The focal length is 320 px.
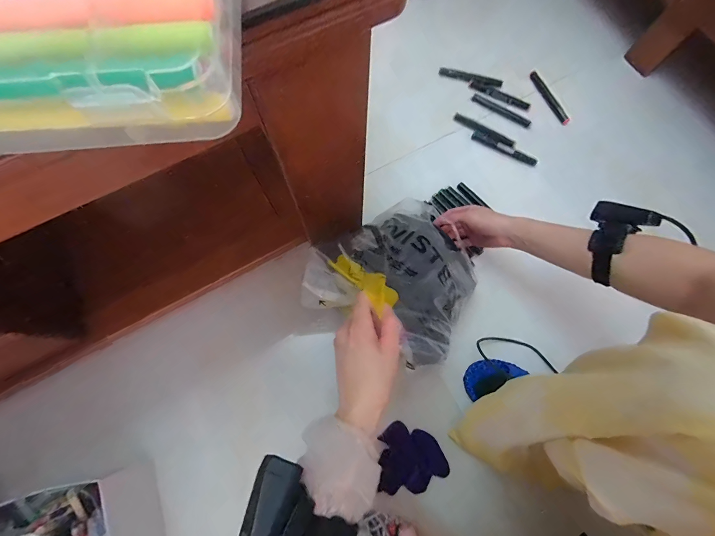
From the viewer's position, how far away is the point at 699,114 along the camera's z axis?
75.0 centimetres

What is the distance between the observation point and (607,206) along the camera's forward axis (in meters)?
0.44

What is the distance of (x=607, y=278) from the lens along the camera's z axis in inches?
16.72

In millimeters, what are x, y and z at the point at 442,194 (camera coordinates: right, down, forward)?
(179, -155, 673)

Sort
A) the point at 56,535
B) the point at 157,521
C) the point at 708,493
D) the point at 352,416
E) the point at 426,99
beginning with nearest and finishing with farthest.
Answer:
1. the point at 708,493
2. the point at 352,416
3. the point at 56,535
4. the point at 157,521
5. the point at 426,99

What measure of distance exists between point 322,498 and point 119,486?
0.40 meters

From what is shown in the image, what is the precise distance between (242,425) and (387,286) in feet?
1.43

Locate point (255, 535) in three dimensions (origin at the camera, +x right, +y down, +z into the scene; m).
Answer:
(-0.075, 0.195, 0.231)

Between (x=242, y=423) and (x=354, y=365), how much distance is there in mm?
416

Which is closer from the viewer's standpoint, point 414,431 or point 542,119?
point 414,431

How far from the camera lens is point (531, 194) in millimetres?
716

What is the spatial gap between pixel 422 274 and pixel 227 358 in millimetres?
454

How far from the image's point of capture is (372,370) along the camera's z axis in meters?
0.32

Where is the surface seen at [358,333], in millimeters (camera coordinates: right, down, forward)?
(1, 67, 324)

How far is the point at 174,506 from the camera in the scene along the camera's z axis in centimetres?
52.4

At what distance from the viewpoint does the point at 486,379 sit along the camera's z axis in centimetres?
57.0

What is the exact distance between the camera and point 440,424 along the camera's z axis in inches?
22.38

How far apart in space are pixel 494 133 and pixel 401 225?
40.9 centimetres

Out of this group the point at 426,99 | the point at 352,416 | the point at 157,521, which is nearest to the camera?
the point at 352,416

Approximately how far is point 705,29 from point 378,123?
0.67 meters

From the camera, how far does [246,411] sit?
2.039 feet

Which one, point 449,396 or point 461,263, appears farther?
point 449,396
